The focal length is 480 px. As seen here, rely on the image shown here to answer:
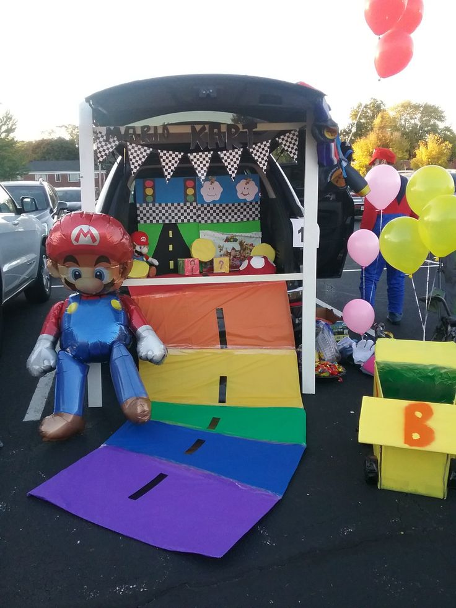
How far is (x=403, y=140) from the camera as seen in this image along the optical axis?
151ft

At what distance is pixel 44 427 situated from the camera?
3.34 metres

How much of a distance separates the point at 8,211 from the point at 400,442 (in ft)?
16.9

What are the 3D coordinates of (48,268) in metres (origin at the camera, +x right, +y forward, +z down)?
(-1.38, 3.72, -0.27)

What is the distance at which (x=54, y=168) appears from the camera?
5575cm

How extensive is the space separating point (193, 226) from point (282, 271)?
1039 mm

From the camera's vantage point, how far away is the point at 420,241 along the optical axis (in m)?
3.81

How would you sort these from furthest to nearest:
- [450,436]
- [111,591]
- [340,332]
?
[340,332]
[450,436]
[111,591]

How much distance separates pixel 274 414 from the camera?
374 centimetres

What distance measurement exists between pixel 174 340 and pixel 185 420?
0.88 metres

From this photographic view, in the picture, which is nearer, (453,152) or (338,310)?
(338,310)

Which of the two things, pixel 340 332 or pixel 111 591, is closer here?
pixel 111 591

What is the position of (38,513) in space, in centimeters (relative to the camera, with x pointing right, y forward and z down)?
(-107, 272, 118)

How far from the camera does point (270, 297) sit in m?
4.50

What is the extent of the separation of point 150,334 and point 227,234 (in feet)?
5.69

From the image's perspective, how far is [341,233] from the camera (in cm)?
544

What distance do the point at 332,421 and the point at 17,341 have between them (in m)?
3.86

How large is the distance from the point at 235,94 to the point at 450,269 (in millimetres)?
2360

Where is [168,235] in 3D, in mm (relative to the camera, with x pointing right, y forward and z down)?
(-619, 5000, -706)

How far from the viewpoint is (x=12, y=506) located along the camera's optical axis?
9.14 feet

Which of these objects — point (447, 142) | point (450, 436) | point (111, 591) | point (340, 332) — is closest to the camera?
point (111, 591)

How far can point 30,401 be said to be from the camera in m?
4.21

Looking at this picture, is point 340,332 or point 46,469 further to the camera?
point 340,332
